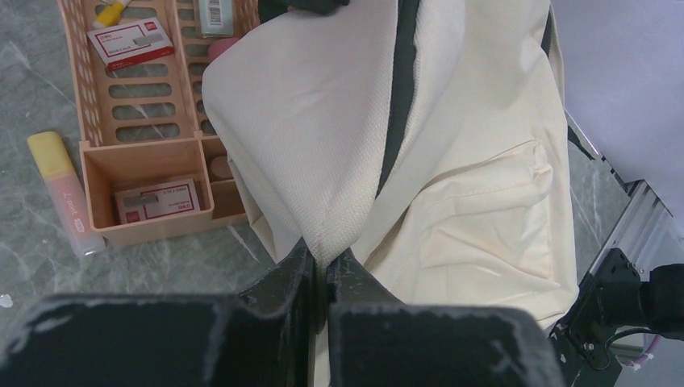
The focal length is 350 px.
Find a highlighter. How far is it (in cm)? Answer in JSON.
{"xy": [46, 145], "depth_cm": 30.5}
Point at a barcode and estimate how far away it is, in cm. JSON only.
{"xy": [214, 22], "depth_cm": 36.3}
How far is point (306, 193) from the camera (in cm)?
13.1
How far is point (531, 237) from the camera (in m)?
0.297
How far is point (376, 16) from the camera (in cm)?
16.6
